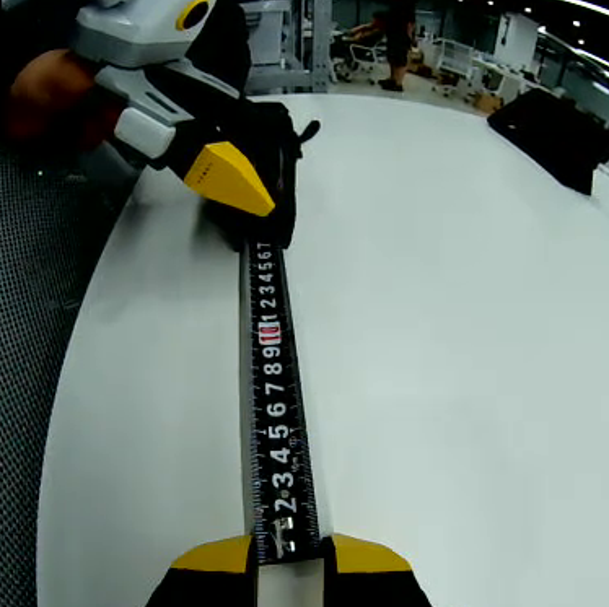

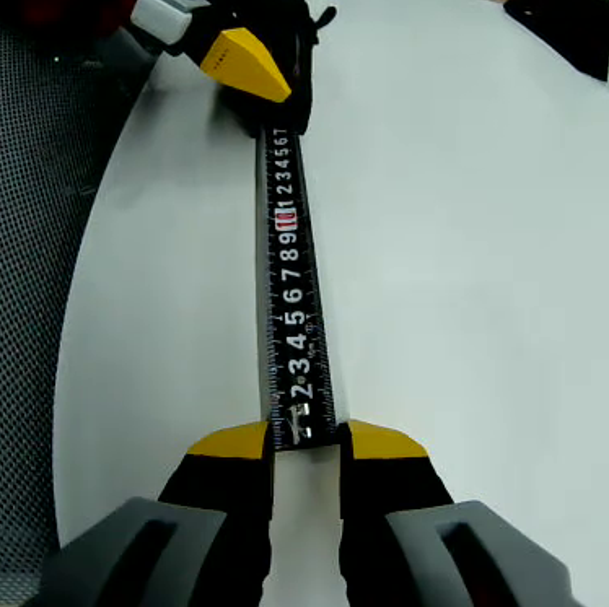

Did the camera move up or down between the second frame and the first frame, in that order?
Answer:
up
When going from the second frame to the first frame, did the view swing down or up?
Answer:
up
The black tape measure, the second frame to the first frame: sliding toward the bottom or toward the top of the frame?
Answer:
toward the bottom
